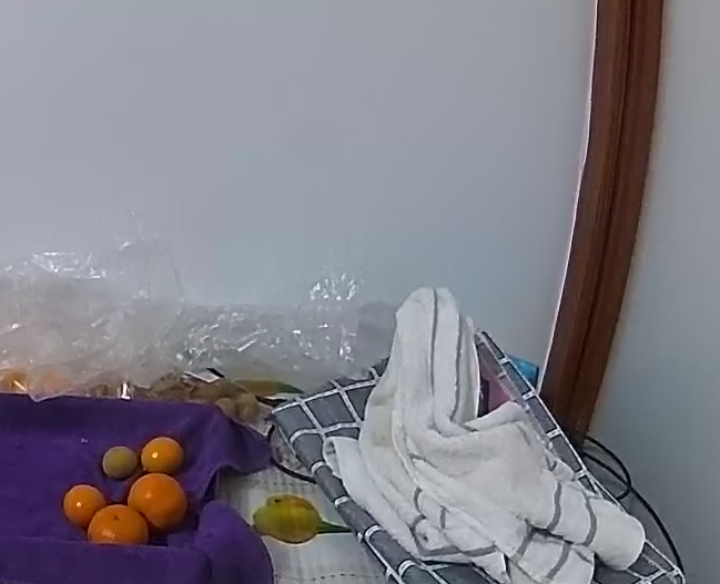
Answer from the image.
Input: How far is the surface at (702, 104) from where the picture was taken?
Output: It's roughly 589 millimeters from the lens.
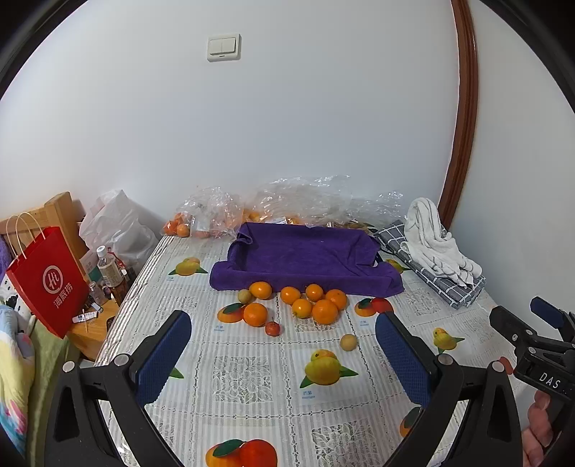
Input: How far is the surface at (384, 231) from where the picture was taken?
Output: It's roughly 584 millimeters from the lens.
